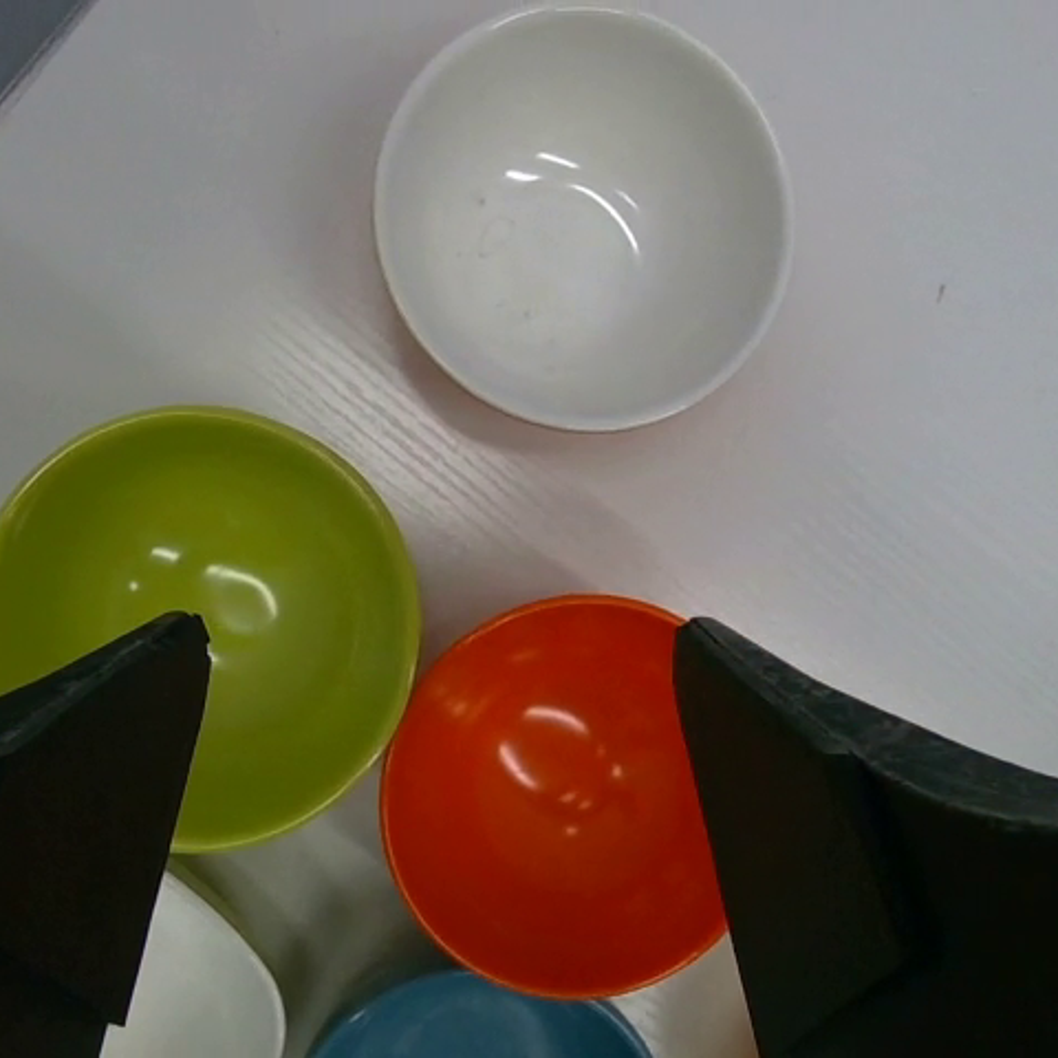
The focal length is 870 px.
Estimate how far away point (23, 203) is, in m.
0.272
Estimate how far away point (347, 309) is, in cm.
28.2
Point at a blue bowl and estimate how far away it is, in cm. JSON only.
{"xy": [441, 1015], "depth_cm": 27.4}
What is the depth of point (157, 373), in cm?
27.7
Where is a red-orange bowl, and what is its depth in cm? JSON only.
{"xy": [545, 838], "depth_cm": 26.4}
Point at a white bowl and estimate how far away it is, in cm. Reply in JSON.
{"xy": [585, 214], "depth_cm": 27.7}
